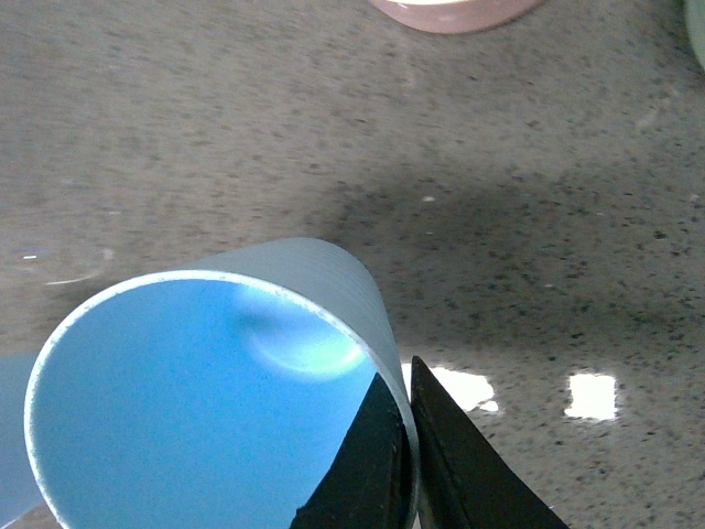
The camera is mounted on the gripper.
- depth check: the surface at (101,105) beyond the surface at (527,397)?
A) No B) Yes
- B
- Between the surface at (295,331) and the surface at (339,168), what's closest to the camera?
A) the surface at (295,331) B) the surface at (339,168)
- A
- Give me the depth of the surface at (64,337).
A) 6.3 in B) 3.2 in
- B
